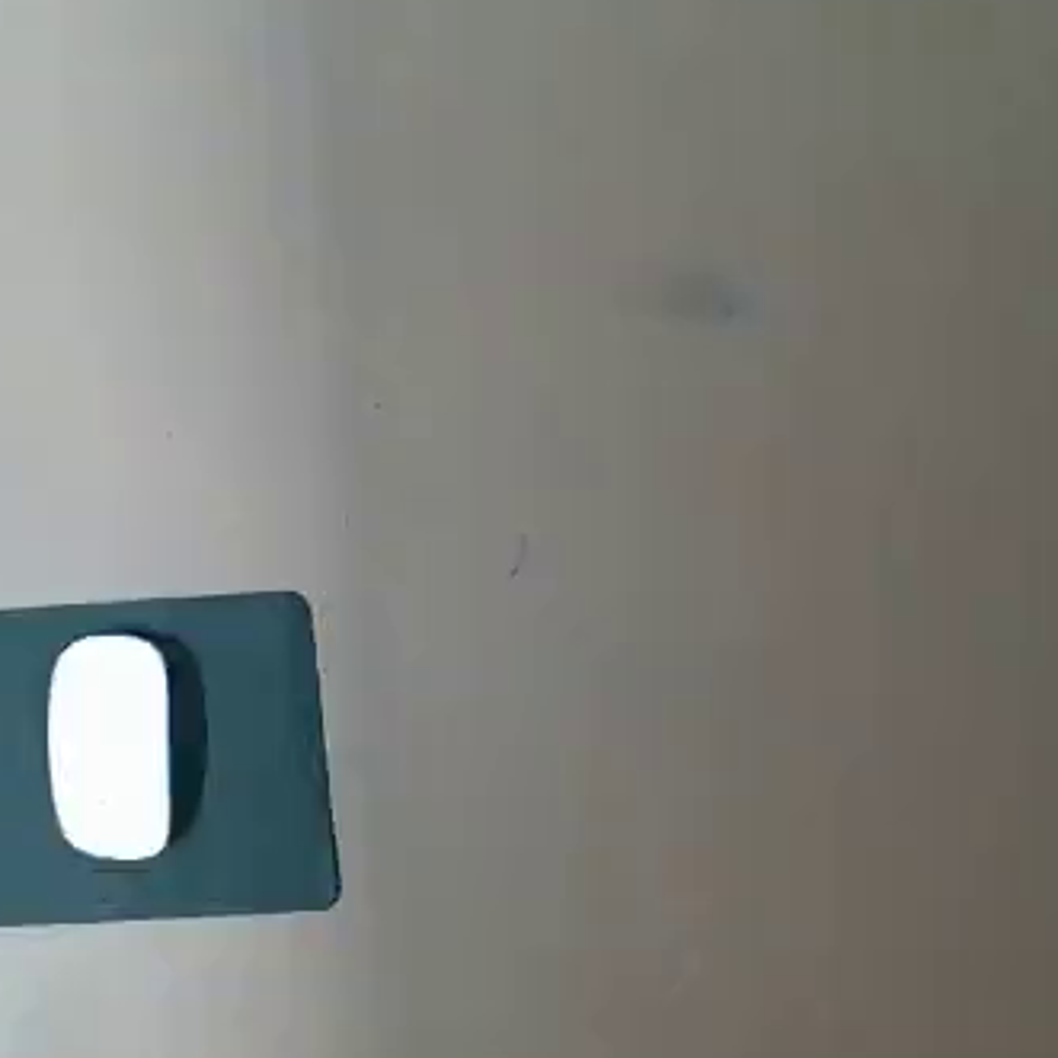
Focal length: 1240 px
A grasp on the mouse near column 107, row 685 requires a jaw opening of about 6.1 cm.
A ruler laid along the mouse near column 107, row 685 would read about 11.4 cm.
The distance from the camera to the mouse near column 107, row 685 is 60.3 cm.
